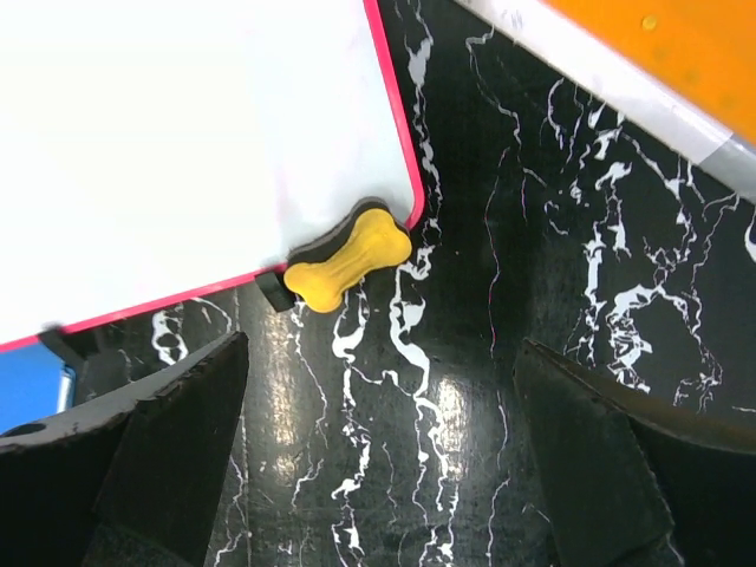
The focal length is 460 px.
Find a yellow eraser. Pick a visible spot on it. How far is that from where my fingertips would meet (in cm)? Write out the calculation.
Where the fingertips would meet: at (377, 349), depth ≈ 14.9 cm
Yellow eraser: at (376, 242), depth ≈ 25.2 cm
Forward = object depth − fingertip depth = 25.2 − 14.9 = 10.3 cm
Right of the fingertips ≈ -0.2 cm
Down from the fingertips ≈ -4.4 cm
Total distance = √(forward² + right² + down²) = √(10.3² + (-0.2)² + (-4.4)²) = 11.2 cm
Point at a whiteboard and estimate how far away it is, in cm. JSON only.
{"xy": [208, 160], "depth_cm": 24.2}
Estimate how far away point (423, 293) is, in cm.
30.0
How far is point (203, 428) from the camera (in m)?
0.11
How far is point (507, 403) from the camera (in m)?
0.30
